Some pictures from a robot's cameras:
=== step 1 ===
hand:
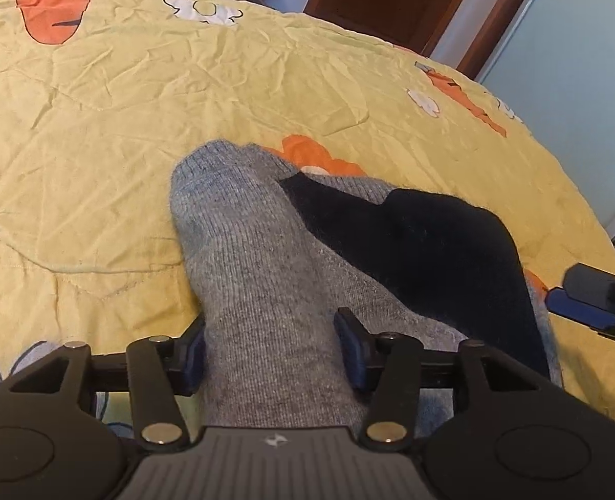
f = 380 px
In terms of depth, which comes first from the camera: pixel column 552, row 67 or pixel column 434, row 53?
It looks like pixel column 552, row 67 is nearer.
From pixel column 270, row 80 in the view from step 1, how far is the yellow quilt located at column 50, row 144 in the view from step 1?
~8.2 in
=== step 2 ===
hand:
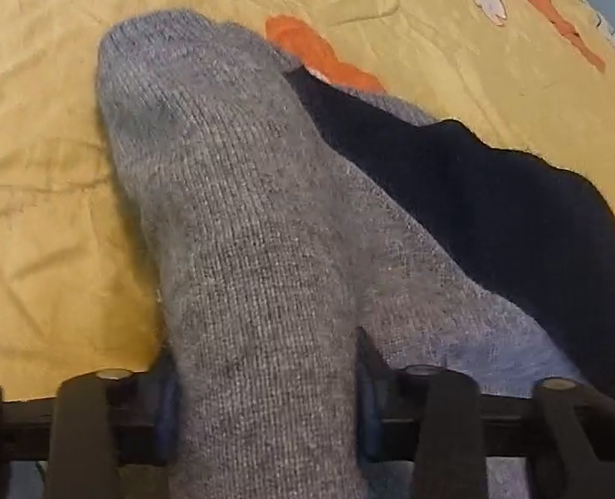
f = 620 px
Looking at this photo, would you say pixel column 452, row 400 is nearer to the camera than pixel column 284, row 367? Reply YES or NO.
YES
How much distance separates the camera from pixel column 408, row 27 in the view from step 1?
Close to 81.8 in.
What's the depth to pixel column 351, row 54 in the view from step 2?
11.8 in.
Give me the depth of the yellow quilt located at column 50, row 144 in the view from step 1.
7.2 in.
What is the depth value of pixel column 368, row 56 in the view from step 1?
Looks like 19.2 in.
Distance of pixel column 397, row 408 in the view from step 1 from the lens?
About 2.7 in.
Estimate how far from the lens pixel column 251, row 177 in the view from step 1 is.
About 6.4 in.
